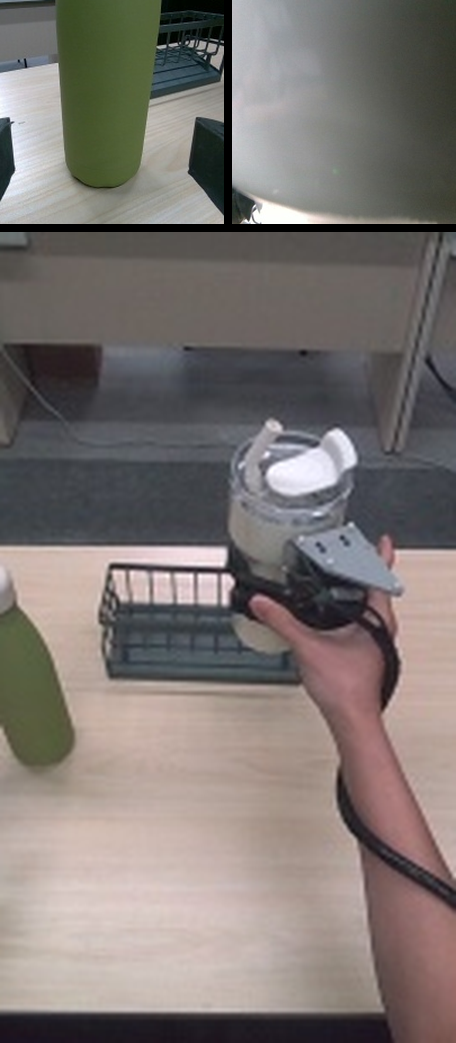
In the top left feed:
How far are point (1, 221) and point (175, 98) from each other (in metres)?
0.299

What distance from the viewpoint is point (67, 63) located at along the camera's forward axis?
167 millimetres

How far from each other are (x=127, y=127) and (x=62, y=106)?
0.180 ft

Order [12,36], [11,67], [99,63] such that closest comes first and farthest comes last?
[99,63], [12,36], [11,67]

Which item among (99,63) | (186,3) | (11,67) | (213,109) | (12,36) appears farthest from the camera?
(11,67)

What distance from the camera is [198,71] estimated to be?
440 mm

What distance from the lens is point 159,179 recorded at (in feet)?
0.761

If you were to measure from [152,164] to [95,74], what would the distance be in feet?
0.417

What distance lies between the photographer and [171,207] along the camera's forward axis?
20.4 cm

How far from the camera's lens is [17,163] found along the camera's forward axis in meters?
0.237

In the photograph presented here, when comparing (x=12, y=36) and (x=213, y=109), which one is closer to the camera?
(x=213, y=109)

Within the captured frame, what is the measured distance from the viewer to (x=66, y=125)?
0.198 metres

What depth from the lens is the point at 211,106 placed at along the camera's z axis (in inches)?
14.61

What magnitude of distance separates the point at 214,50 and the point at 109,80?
1.958 ft

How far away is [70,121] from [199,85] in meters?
0.303

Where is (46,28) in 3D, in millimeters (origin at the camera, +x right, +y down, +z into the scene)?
(-429, -546, 1562)

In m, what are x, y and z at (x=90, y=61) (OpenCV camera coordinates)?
(-0.014, -0.033, 0.159)

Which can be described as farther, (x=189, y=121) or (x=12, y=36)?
(x=12, y=36)

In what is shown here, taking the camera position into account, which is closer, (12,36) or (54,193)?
(54,193)

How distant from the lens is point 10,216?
18.2 centimetres

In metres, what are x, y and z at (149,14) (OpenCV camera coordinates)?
(0.022, -0.060, 0.154)

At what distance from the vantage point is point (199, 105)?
37.4cm

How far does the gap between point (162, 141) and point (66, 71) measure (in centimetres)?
15.9
